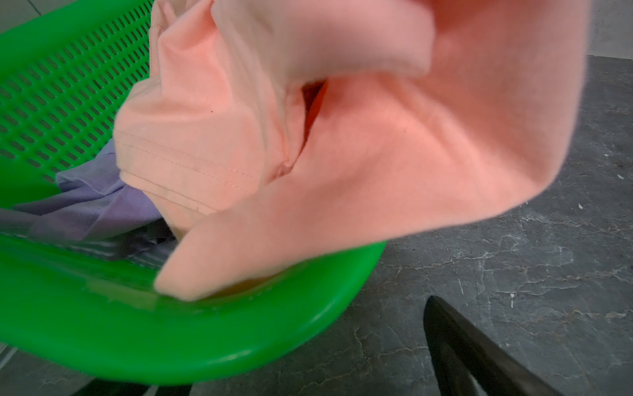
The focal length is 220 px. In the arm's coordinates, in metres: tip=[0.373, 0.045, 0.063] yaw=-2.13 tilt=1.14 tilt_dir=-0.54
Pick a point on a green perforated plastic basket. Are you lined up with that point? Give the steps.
Green perforated plastic basket: at (207, 339)
Going straight down, the gripper lands at: (317, 335)
Error right in the picture ≈ -0.027 m
Error up in the picture ≈ -0.011 m
Picture right, in the arm's axes = (cos(yaw), sin(yaw)) = (cos(-2.13), sin(-2.13)) = (-0.531, -0.848)
Picture up, in the arm's axes = (-sin(yaw), cos(yaw)) = (0.848, -0.531)
Move = error right × picture right + error up × picture up = -0.027 × (-0.531, -0.848) + (-0.011) × (0.848, -0.531) = (0.005, 0.029) m
New position = tip + move = (0.373, 0.045) + (0.005, 0.029) = (0.378, 0.074) m
Length of the move = √(0.005² + 0.029²) = 0.029 m
Lined up (within 0.02 m)? 0.029 ≥ 0.02, so no
